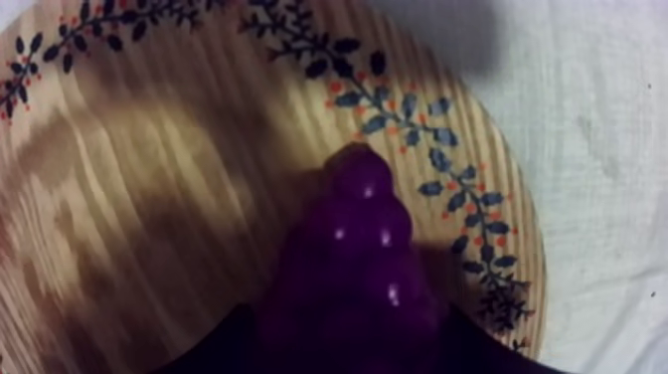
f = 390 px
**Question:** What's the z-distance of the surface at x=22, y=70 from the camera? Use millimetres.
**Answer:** 123

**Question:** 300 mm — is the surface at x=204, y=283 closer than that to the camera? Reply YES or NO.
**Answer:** YES.

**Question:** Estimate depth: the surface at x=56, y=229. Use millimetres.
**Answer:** 146

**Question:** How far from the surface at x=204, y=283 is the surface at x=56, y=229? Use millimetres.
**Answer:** 79

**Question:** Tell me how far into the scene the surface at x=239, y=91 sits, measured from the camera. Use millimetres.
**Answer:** 130

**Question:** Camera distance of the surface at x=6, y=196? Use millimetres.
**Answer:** 140

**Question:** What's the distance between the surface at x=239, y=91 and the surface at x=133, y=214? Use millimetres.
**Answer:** 68

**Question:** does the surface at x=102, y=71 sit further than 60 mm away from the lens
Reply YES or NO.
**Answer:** YES.

